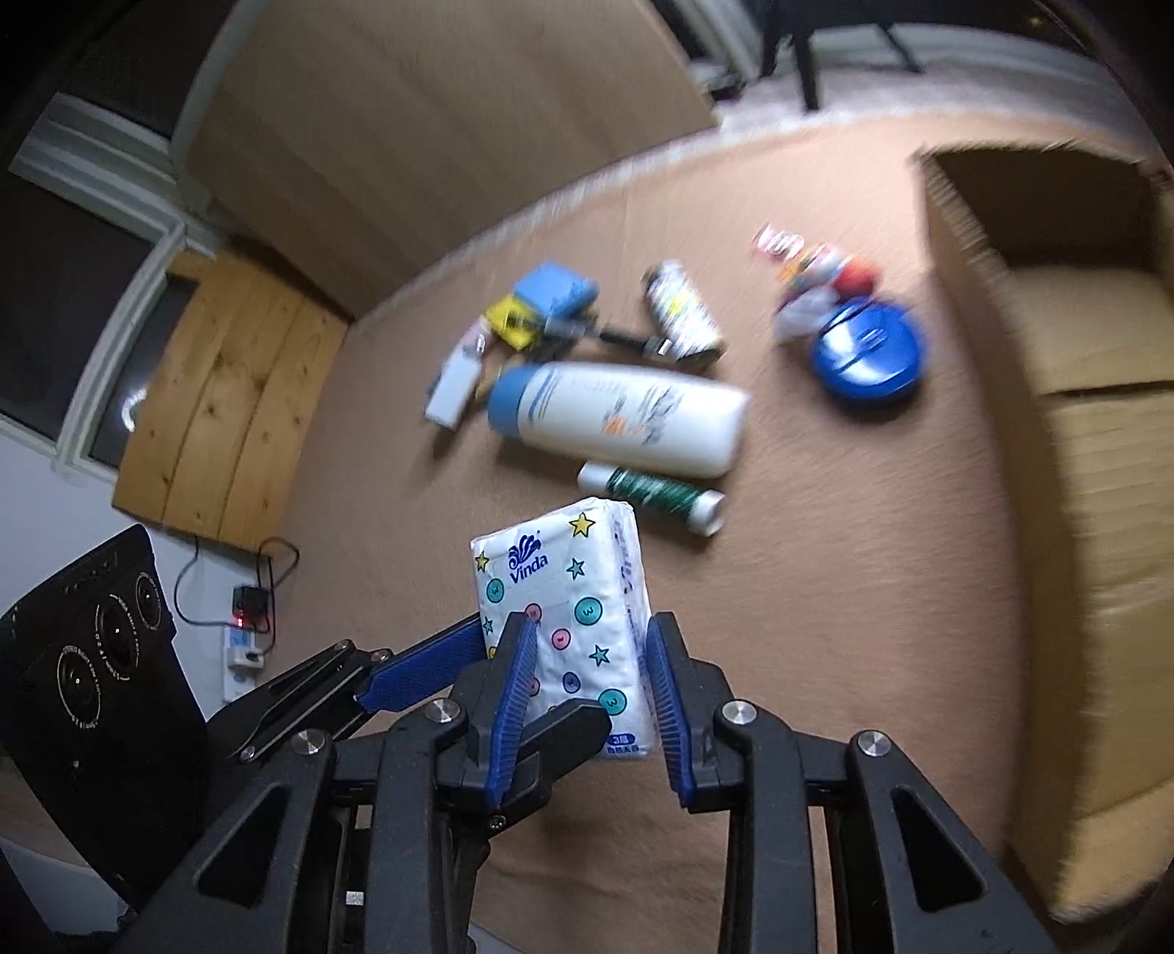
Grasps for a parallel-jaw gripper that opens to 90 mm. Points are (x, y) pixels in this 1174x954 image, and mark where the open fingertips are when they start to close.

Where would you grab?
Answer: [[598, 339], [728, 310]]

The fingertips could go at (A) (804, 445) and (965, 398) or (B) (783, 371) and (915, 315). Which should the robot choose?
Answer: B

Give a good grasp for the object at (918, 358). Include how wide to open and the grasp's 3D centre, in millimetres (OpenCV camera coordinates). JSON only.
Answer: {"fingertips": [[770, 368], [912, 303]], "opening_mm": 74, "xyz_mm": [107, -73, 158]}

